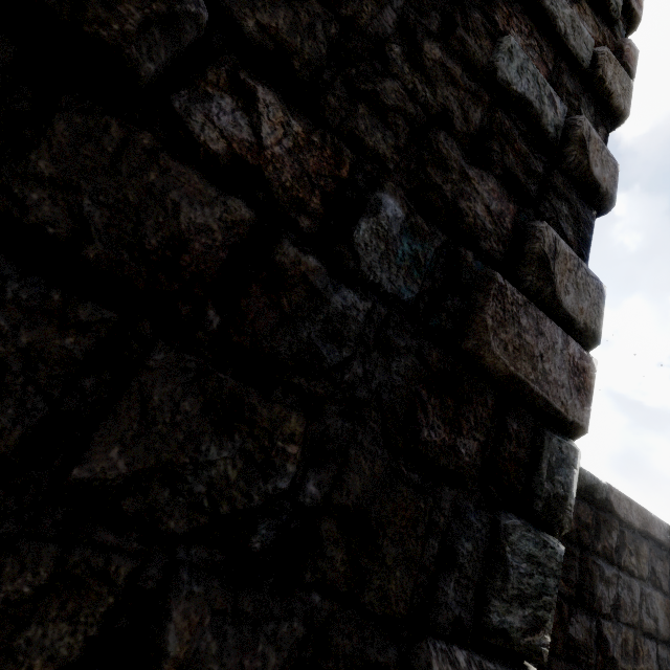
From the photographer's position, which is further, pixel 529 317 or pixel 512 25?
pixel 512 25

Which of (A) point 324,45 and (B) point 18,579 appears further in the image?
(A) point 324,45

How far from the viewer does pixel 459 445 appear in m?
1.10

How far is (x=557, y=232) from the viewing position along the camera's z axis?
5.25 ft

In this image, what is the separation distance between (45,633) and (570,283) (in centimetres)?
192

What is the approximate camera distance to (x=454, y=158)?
53.4 inches

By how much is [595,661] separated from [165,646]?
12.8 feet

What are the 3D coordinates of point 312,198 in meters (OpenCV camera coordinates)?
(-0.07, -0.42, 1.02)

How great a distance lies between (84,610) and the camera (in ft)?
2.06

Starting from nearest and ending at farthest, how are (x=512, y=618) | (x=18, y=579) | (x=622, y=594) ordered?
(x=18, y=579), (x=512, y=618), (x=622, y=594)

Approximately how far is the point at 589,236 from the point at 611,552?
318 cm

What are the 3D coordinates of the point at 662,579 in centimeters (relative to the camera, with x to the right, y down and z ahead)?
(335, 250, 343)

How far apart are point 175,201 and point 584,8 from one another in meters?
3.12

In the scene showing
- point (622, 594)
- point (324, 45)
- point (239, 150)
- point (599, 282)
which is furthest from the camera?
point (622, 594)

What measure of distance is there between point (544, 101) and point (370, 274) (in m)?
1.51

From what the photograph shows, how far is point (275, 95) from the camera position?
1025 millimetres

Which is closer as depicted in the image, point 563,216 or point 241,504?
point 241,504

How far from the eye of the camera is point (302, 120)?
1052 millimetres

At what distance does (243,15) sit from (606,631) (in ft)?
15.8

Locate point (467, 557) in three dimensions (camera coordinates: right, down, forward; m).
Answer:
(0.41, 0.69, 1.04)

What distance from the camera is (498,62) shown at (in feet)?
5.09

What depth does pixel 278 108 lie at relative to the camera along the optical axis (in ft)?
3.35

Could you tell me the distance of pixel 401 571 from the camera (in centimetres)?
93
